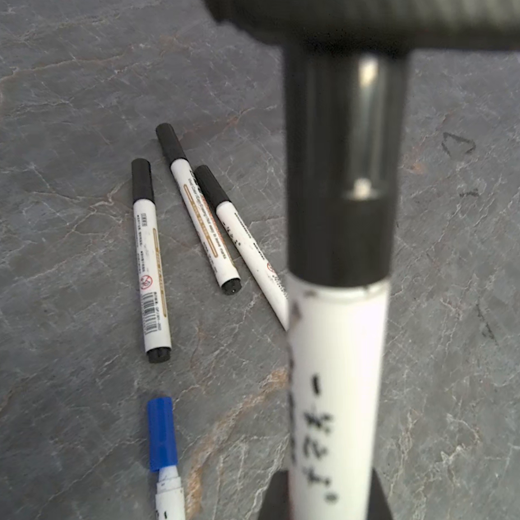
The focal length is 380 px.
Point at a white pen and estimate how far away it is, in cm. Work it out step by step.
Position in the image: (201, 216)
Edges: (160, 124), (234, 293)
Apparent size = √((234 - 160)² + (293 - 124)²) = 184 px
Real size ≈ 13.8 cm
Depth = focal length · real size / apparent size = 380 · 13.8 / 184 = 28.5 cm
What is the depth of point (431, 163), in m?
0.39
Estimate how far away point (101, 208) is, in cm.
25.8
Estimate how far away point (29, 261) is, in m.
0.23
